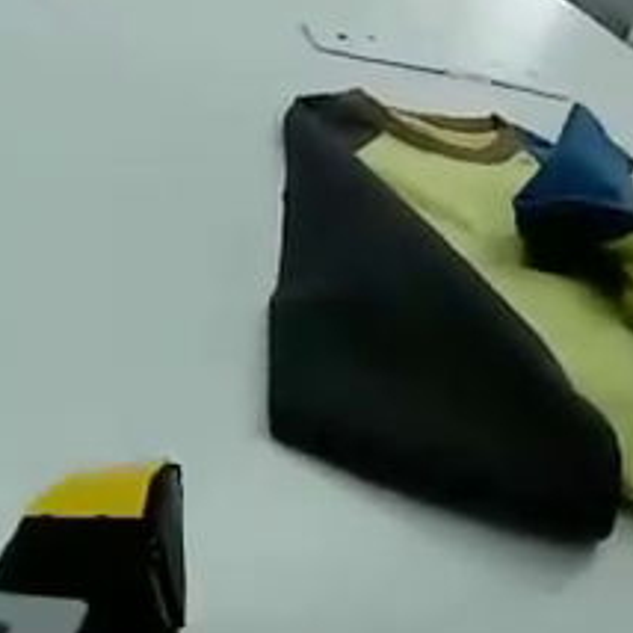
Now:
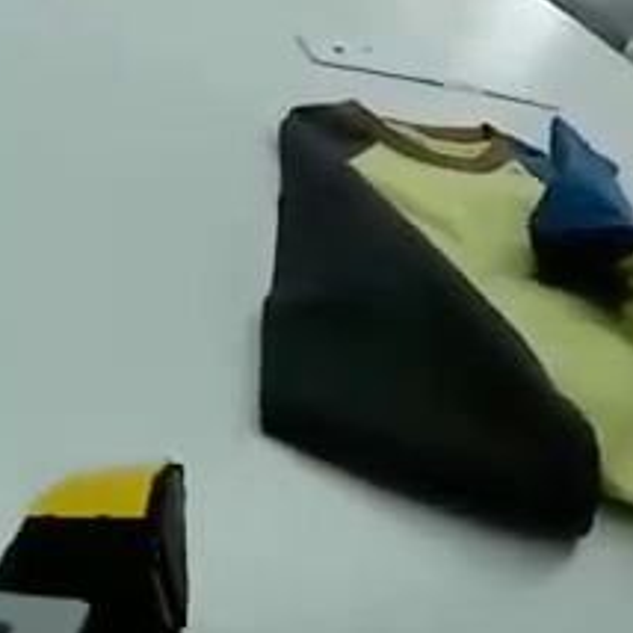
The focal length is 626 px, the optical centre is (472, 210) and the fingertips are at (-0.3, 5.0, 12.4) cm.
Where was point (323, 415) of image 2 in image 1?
[334, 416]
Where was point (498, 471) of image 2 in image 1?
[512, 473]
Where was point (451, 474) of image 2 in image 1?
[464, 476]
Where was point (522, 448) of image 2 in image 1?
[536, 448]
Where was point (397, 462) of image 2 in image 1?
[409, 464]
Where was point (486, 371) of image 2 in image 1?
[501, 369]
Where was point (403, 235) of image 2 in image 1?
[413, 228]
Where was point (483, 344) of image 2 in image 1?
[498, 341]
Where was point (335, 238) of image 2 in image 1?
[343, 232]
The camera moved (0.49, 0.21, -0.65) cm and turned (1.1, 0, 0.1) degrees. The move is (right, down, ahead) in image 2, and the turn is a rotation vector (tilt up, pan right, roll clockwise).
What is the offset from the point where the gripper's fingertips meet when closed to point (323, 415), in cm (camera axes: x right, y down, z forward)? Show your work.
In image 1: (334, 416)
Lens distortion: too large to triangulate
Depth ≈ 20.3 cm
Right of the camera ≈ -5.1 cm
Down from the camera ≈ 7.1 cm
From the fingertips = (right, down, depth) - fingertips = (-5.1, 7.1, 20.3) - (-0.3, 5.0, 12.4) = (-4.8, 2.1, 7.9) cm
Between the fingers? no
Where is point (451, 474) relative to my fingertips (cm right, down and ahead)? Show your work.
In image 1: (464, 476)
Lens distortion: significant, but it mostly cancels in the depth
With the camera's turn undone = (464, 476) rotated by (-1.1, 0, -0.1) degrees = (464, 490)
Shift in y = 490 - 474 = 16 px
Pixels from centre = 490 - 210 = 280 px
Depth = (focal length × move down - pixels from centre × move ahead) / shift = (626 × 0.21 - 280 × (-0.65)) / 16 = (131.46 - (-182)) / 16 = 313.46 / 16 = 19.6 cm
Right of the camera ≈ -0.7 cm
Down from the camera ≈ 8.8 cm
From the fingertips = (right, down, depth) - fingertips = (-0.7, 8.8, 19.6) - (-0.3, 5.0, 12.4) = (-0.4, 3.8, 7.2) cm
Between the fingers? no
